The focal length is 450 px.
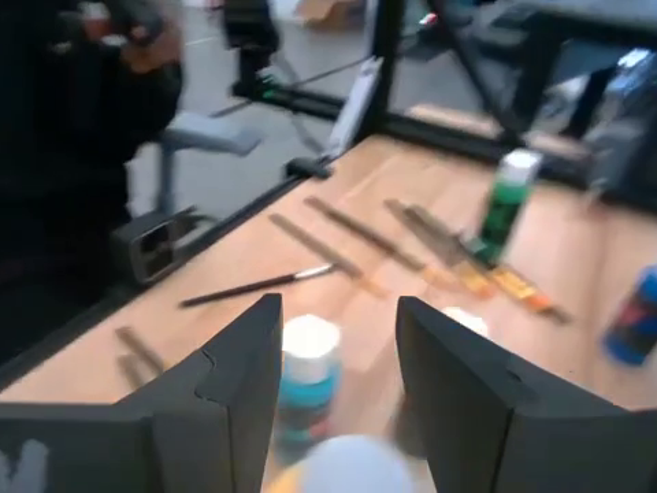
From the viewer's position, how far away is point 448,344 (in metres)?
0.080

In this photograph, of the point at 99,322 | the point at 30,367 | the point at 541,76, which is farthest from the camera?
the point at 541,76

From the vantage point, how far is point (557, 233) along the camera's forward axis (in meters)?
0.497

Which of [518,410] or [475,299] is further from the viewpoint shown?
[475,299]

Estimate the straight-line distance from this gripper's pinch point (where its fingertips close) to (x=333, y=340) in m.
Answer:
0.109

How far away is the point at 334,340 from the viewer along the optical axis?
21.5 cm

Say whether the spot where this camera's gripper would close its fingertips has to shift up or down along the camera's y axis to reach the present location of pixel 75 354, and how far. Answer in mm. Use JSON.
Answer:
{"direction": "down", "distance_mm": 60}

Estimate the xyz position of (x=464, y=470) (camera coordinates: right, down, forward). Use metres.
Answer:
(0.023, 0.037, 0.074)

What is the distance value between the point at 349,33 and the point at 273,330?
18.612 feet

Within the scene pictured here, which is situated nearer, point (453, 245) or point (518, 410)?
point (518, 410)

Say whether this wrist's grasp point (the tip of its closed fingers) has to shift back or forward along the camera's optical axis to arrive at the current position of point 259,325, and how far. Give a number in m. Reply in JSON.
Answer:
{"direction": "back", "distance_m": 0.025}

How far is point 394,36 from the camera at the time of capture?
595mm

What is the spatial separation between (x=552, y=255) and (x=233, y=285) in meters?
0.322

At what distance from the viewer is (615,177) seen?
565mm

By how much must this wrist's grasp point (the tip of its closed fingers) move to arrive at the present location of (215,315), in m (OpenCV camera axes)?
(-0.096, 0.037, 0.244)

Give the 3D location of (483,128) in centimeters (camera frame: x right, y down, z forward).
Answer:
(23.9, -18.3, 69.7)

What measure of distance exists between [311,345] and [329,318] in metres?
0.155

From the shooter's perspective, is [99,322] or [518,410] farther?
[99,322]

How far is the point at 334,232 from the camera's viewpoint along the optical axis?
1.524 ft

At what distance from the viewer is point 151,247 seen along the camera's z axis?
1.173 feet

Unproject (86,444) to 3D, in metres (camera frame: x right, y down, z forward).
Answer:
(-0.018, 0.015, 0.032)

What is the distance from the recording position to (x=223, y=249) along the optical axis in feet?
1.396

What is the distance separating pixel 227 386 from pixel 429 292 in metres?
0.353

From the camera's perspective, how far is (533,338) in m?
0.363

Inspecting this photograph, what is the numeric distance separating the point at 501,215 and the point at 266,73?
50.1 cm

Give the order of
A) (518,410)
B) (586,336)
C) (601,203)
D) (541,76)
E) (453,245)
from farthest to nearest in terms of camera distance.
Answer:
1. (541,76)
2. (601,203)
3. (453,245)
4. (586,336)
5. (518,410)
